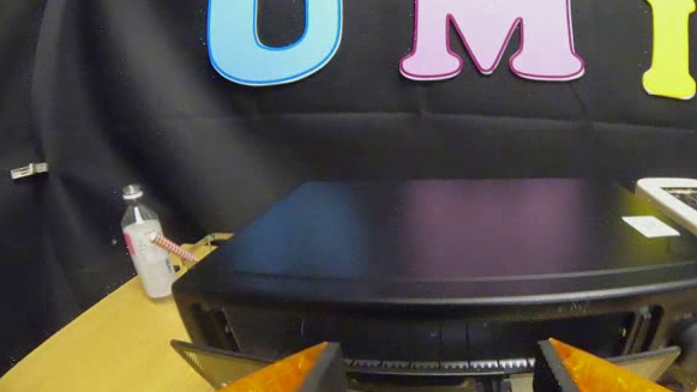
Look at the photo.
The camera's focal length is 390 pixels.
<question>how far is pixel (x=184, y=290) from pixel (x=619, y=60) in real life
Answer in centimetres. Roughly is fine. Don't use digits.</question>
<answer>Eighty-two centimetres</answer>
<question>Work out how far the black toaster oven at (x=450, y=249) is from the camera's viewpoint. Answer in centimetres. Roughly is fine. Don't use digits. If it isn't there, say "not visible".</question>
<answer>Twenty-two centimetres</answer>
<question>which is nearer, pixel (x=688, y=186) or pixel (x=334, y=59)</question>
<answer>Pixel (x=688, y=186)</answer>
